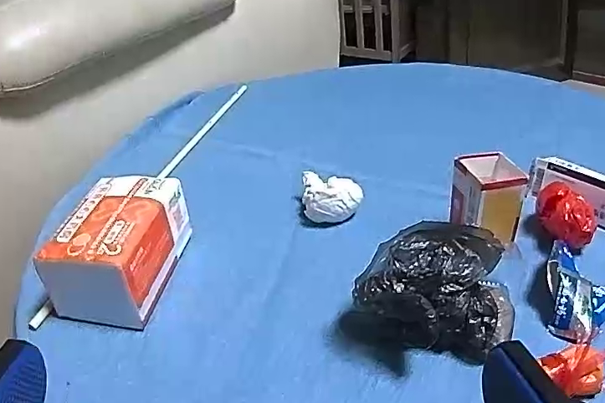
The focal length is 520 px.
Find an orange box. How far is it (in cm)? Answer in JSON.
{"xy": [105, 267], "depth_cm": 39.7}
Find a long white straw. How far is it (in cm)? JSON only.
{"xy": [241, 89], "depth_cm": 90.5}
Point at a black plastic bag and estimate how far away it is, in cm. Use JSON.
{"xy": [427, 289], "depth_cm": 36.2}
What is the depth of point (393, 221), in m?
0.52
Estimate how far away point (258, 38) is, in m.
0.96
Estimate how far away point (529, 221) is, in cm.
48.6
